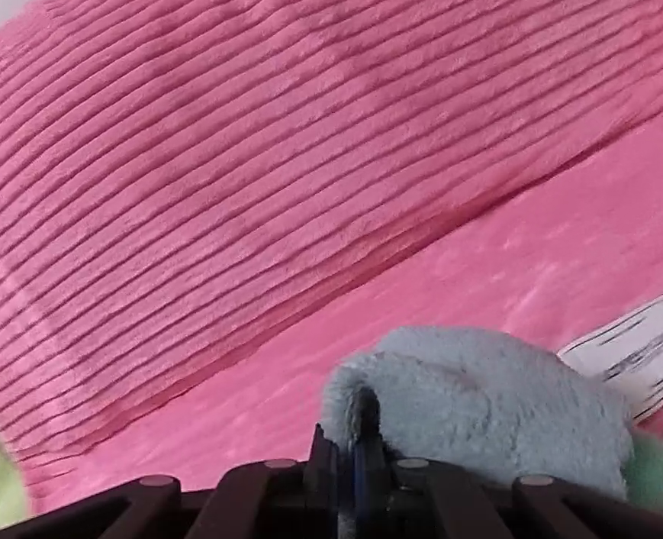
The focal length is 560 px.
Looking through the camera, the surface at (519,360) is about 0.131 metres away.
Looking at the surface at (648,408) and the surface at (657,115), what sits nearer the lens is the surface at (648,408).
The range from the camera to the surface at (632,178) is 0.357 metres.
The camera depth at the surface at (542,292) is 0.325 metres.
Measured from the camera, the surface at (654,143) is 0.373 metres away.
